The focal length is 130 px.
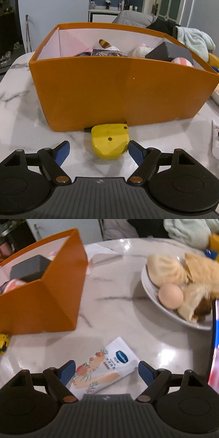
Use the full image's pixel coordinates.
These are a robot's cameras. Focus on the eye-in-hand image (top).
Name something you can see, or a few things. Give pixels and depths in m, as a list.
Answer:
- yellow tape measure [109,140]: 0.163 m
- dark grey case [167,51]: 0.174 m
- marble desk [15,104]: 0.203 m
- orange box [116,94]: 0.143 m

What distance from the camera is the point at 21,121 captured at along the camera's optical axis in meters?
0.180

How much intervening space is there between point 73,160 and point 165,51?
217mm

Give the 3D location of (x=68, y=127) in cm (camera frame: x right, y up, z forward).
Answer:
(-5.9, -2.6, 17.4)

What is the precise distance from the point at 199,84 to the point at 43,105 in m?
0.223

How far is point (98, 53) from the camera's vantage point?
0.206 meters

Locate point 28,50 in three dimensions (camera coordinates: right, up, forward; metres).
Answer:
(-1.068, 0.818, 1.297)

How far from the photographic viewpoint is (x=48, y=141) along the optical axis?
6.58 inches

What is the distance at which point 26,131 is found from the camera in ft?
0.559

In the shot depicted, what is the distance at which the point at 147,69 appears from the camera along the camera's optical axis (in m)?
0.123

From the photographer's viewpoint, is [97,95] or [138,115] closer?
[97,95]

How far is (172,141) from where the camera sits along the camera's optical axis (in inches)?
7.72

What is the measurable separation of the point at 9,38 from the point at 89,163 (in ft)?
10.905

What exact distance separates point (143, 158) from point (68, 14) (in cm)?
177.2

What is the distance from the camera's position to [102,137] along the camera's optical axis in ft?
0.537

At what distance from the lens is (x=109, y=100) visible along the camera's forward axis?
5.83 inches

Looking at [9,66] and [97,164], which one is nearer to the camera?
[97,164]

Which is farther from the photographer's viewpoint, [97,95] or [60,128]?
[60,128]
